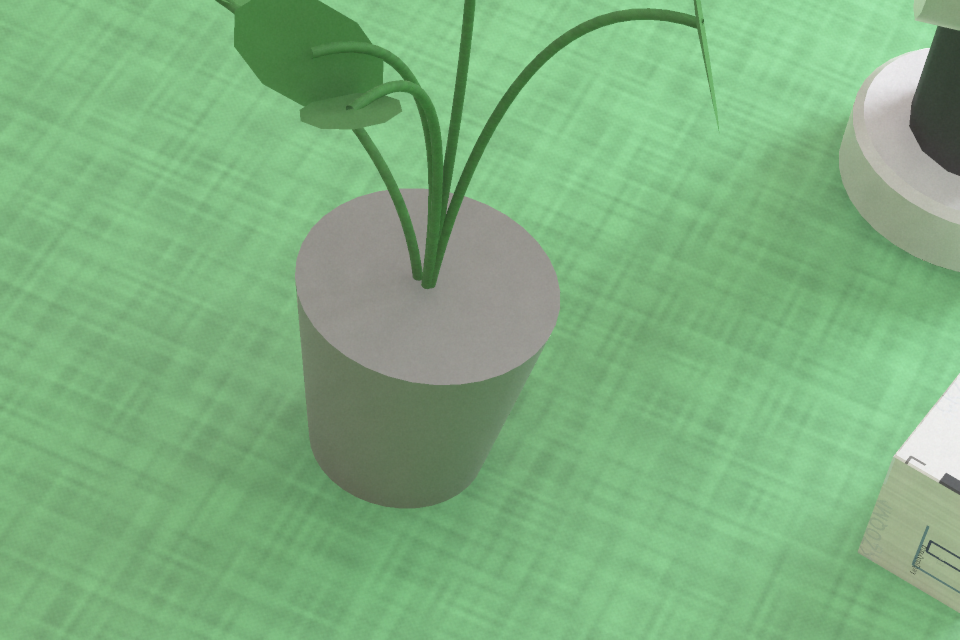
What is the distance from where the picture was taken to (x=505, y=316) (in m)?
1.232

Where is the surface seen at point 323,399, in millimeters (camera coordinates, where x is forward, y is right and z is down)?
(1245, -60, 30)

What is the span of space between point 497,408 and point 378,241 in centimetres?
7.9

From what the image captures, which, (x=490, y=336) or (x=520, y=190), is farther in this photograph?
(x=520, y=190)

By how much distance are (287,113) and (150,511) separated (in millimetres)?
234

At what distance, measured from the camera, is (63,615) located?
1221mm

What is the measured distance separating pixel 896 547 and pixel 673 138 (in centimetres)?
24.8

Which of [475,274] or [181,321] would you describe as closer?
[475,274]

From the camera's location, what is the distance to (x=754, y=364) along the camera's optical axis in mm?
1360

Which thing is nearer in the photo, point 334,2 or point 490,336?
point 490,336

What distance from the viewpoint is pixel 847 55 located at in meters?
1.501

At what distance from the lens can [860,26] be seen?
151.6 centimetres

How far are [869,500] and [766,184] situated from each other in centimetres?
17.9

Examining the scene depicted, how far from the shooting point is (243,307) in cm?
134.0

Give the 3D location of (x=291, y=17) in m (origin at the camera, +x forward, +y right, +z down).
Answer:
(1.089, -0.063, -0.101)

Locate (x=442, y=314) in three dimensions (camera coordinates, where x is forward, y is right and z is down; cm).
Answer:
(122.7, -1.4, -0.2)

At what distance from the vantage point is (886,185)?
140.2cm

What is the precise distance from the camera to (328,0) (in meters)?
1.474

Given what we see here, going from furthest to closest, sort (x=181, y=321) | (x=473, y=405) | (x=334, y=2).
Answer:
(x=334, y=2) > (x=181, y=321) > (x=473, y=405)

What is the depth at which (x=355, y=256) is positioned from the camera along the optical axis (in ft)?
4.072

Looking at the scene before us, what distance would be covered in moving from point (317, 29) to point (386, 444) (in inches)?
8.09

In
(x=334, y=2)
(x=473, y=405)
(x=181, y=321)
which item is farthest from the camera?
(x=334, y=2)

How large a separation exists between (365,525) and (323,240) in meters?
0.115
